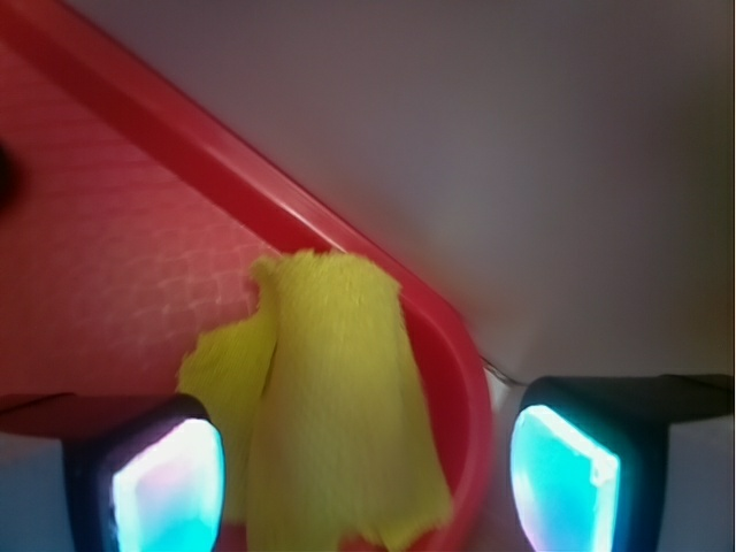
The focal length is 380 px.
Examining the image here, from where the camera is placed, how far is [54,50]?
4.51 inches

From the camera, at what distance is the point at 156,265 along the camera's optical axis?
0.413 feet

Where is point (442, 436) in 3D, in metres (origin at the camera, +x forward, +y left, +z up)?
(0.150, -0.037, -0.062)

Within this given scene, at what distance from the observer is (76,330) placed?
0.12 m

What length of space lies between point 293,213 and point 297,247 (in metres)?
0.01

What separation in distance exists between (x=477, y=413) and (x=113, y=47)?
18.9 cm

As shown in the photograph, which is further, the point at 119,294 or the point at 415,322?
the point at 415,322

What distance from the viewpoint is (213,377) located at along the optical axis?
0.12 m

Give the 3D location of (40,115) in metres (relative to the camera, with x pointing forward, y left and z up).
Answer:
(0.118, 0.105, 0.056)

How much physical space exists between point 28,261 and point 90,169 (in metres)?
0.04

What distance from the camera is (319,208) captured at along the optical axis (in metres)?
0.14

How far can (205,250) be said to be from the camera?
13.2 centimetres

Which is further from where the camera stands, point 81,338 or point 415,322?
point 415,322

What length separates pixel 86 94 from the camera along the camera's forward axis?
12.1 centimetres

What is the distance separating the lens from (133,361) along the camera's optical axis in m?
0.12

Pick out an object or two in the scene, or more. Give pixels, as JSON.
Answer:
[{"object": "cloth", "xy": [327, 401]}]
